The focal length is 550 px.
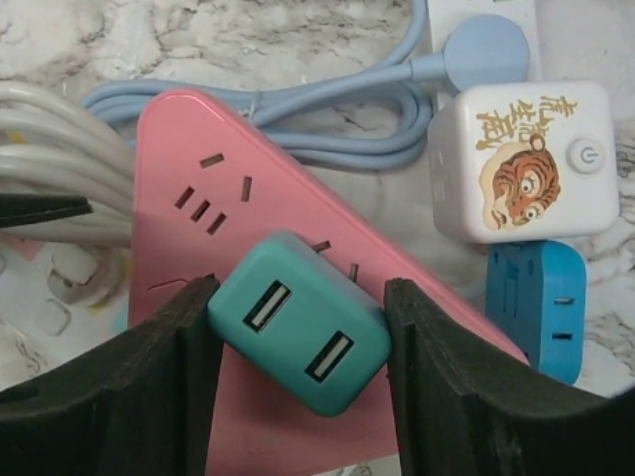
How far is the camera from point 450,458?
0.071m

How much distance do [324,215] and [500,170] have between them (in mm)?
67

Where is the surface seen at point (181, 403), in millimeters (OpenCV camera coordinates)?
(-25, 30, 101)

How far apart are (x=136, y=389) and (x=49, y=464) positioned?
0.97 inches

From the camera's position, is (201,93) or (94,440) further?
(201,93)

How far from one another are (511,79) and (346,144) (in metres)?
0.080

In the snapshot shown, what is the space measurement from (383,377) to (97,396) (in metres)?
0.107

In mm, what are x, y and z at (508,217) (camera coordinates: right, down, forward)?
(67, -7, 189)

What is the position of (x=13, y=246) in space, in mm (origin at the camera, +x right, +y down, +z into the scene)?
(-150, 4, 268)

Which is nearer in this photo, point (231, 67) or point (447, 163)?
point (447, 163)

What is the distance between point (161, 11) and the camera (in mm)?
285

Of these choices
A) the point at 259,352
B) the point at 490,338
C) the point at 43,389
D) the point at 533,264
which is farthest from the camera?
the point at 533,264

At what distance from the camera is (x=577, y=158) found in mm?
186

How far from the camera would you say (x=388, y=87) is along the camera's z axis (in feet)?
0.820

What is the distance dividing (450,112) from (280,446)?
127 millimetres

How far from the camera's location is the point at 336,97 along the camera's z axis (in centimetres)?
25.8

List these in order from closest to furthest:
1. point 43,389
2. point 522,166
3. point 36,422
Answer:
point 36,422 < point 43,389 < point 522,166

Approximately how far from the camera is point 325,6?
10.98 inches

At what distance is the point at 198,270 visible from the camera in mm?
170

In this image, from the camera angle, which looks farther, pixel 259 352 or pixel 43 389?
pixel 259 352

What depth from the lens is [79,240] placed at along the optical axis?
213mm

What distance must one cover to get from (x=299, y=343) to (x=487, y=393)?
0.200ft

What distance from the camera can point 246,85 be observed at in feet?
0.933
